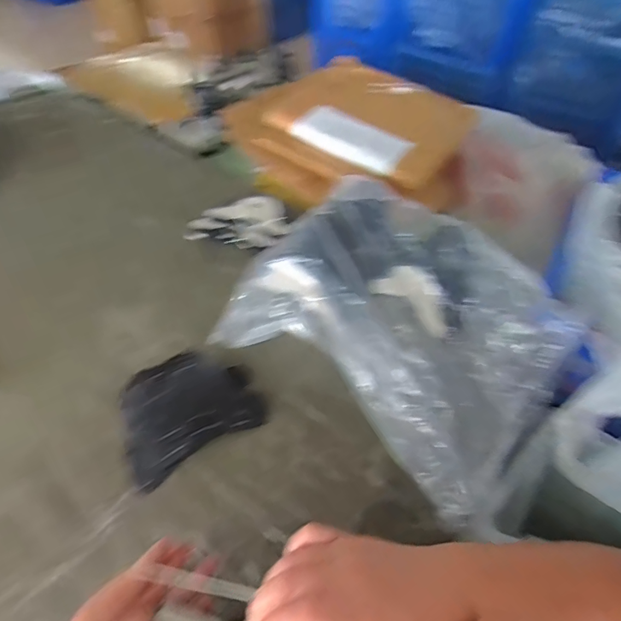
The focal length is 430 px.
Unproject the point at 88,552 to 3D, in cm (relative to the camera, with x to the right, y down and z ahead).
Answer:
(-22.0, 23.9, 42.5)

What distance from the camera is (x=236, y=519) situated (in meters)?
0.45

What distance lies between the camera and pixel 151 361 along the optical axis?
1.860 feet

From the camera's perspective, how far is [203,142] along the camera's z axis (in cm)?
87.8

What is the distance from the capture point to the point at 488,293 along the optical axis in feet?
1.70

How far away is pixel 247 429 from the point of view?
508 millimetres

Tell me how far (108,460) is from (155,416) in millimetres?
73

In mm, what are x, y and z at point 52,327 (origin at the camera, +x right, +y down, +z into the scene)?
(-343, 23, 571)

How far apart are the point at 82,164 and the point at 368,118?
0.56 m

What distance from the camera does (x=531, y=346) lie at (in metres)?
0.47

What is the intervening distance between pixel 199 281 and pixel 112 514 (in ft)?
1.07

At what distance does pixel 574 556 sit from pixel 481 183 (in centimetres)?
72.9

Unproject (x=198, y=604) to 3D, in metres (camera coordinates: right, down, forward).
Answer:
(-0.084, 0.220, 0.321)

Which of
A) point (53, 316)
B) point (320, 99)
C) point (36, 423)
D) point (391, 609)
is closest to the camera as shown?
point (391, 609)

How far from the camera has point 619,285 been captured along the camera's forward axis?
2.119 ft

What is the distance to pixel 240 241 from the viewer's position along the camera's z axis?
699mm

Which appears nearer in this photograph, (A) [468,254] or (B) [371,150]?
(A) [468,254]

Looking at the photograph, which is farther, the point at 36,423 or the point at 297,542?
the point at 36,423

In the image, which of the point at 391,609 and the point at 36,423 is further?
the point at 36,423

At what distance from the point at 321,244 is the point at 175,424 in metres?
0.29

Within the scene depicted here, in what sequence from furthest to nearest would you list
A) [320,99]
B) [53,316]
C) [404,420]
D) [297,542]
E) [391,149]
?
[320,99]
[391,149]
[53,316]
[404,420]
[297,542]

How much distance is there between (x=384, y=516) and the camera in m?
0.45

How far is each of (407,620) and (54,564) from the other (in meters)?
0.34
